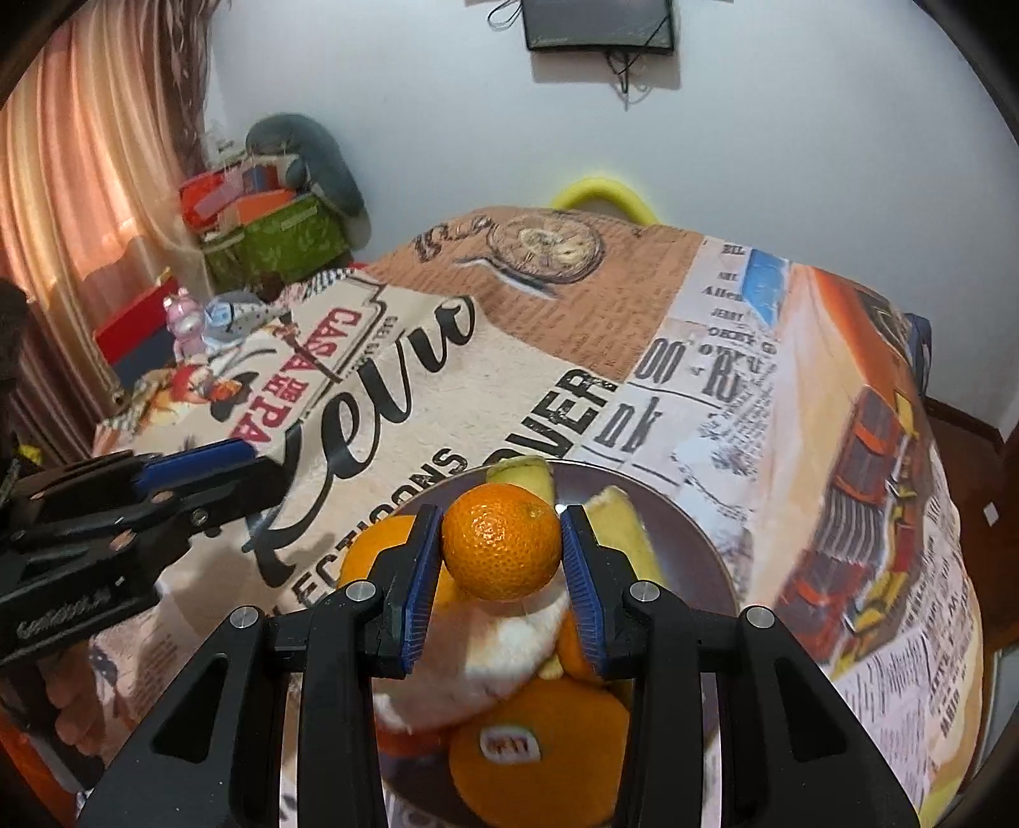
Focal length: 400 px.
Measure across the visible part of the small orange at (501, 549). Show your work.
Real size ≈ 3.4 cm
Opposite edges: (501, 483), (501, 600)
Size in pixels = 600 − 483 = 117 px
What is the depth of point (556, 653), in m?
0.116
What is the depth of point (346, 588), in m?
0.077
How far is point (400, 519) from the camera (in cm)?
16.7
